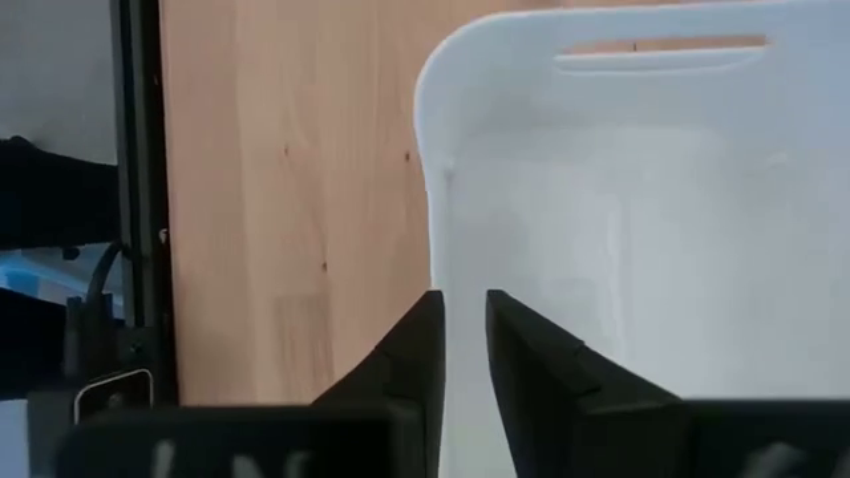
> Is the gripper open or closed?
The gripper is slightly open, with a narrow gap between its fingertips.
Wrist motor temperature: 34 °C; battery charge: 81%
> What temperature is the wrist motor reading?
The wrist motor is reading 34 °C.
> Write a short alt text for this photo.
A robot gripper's view of a white plastic container on a wooden tabletop.
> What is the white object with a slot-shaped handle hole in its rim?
A plastic tray or bin
> Sideways distance, fingertips to the spot at <624, 199>? Tell me briefly.
8.6 cm right, approximately.
